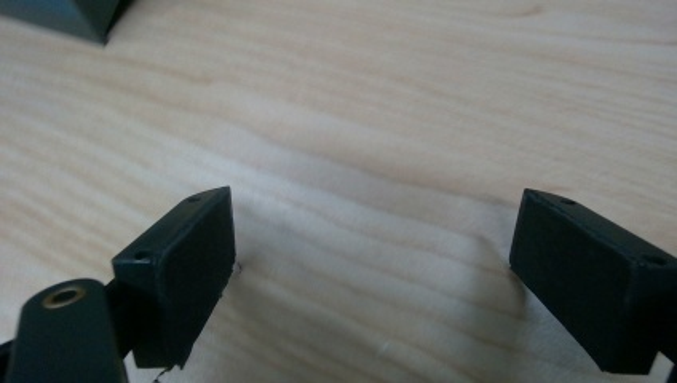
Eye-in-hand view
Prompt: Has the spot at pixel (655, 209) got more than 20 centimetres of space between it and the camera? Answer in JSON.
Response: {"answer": false}

